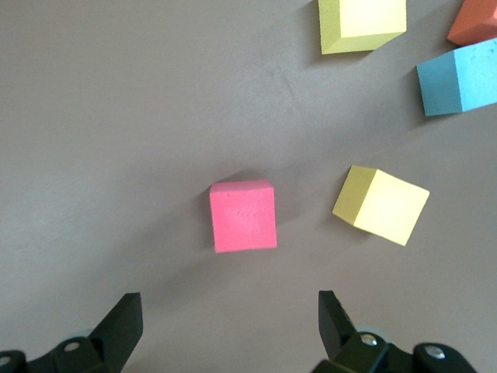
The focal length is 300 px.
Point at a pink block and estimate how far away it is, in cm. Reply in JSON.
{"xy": [242, 205], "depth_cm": 29.1}
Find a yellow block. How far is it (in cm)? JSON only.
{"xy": [380, 203], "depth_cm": 30.0}
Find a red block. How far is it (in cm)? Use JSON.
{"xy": [475, 25], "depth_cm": 29.6}
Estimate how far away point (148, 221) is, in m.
0.346
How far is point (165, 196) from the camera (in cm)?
34.3
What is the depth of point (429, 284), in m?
0.382
